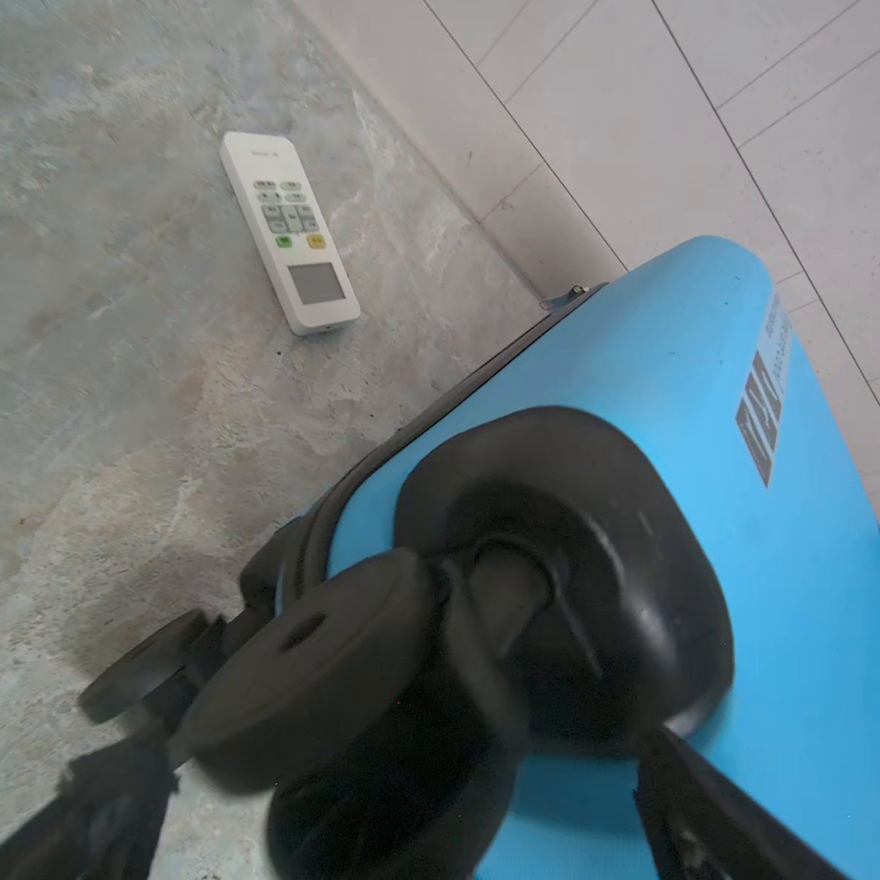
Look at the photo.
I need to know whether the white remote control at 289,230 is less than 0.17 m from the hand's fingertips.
Nope

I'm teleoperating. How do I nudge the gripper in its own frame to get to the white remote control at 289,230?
Left by 0.075 m, up by 0.069 m, forward by 0.304 m

